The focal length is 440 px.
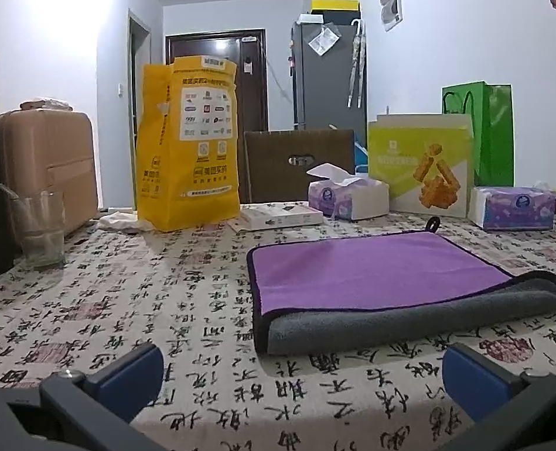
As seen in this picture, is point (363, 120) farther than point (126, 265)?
Yes

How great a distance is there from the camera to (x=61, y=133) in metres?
0.69

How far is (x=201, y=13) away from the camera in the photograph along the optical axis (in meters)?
4.63

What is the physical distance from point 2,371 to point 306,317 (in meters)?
0.25

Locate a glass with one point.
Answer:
[38,226]

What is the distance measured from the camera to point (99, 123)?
2.85 metres

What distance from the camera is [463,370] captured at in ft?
0.39

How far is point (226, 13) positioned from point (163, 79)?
4.52 metres

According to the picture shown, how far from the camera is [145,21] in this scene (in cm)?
396.9

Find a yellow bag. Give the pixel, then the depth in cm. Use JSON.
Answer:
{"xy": [190, 148], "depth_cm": 73.1}

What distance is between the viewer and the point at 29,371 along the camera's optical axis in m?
0.29

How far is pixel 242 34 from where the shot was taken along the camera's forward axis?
15.505 ft

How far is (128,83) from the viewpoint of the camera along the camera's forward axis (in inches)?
137.96

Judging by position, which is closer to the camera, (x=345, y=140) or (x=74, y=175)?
(x=74, y=175)

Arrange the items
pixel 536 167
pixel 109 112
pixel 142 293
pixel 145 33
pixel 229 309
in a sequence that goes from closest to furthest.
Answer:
pixel 229 309, pixel 142 293, pixel 536 167, pixel 109 112, pixel 145 33

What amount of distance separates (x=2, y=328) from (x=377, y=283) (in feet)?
1.28

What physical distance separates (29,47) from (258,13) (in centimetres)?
281.3

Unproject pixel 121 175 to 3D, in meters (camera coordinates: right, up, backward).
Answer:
(-1.261, 0.410, -3.357)

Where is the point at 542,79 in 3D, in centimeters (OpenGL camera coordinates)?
(77.8, 44.5, -107.9)
